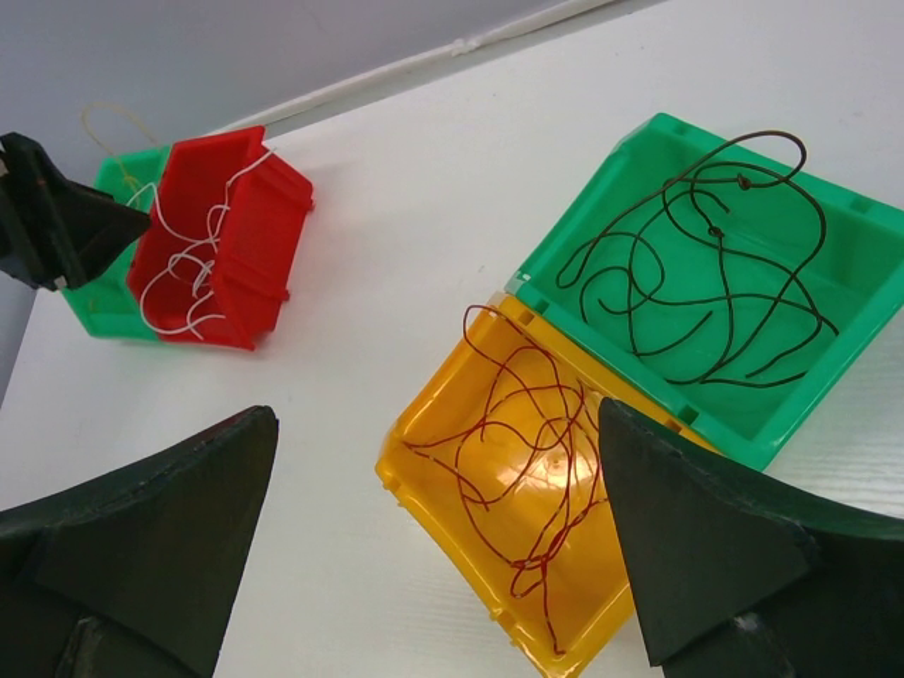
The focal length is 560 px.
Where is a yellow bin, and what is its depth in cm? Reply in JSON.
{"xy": [497, 459], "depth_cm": 34.7}
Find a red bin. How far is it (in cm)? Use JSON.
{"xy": [271, 204], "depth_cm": 47.3}
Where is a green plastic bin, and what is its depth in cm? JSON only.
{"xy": [855, 278], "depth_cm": 26.9}
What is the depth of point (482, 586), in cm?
25.6
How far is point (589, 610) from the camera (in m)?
0.272
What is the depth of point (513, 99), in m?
0.443
